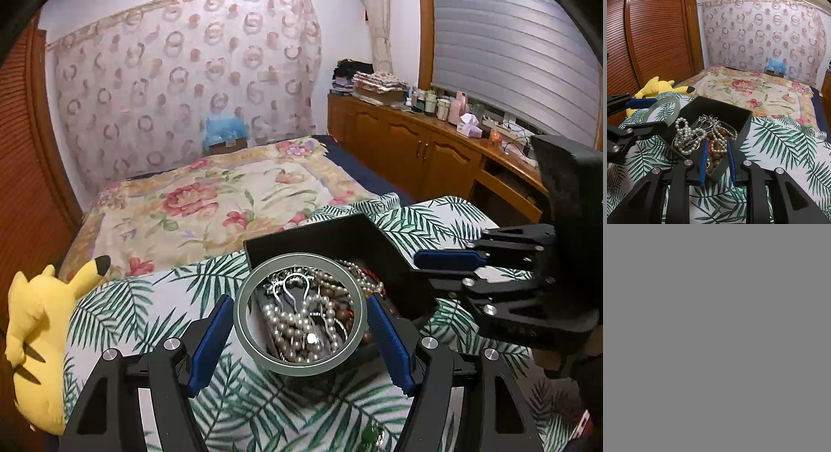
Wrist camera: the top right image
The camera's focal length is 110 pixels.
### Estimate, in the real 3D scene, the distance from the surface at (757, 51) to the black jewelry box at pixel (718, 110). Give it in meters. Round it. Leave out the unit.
1.86

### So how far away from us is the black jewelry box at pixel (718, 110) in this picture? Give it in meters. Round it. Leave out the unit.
0.22

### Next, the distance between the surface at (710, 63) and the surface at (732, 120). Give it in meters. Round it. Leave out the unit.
2.26

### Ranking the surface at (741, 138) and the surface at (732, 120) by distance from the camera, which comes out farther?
surface at (732, 120)

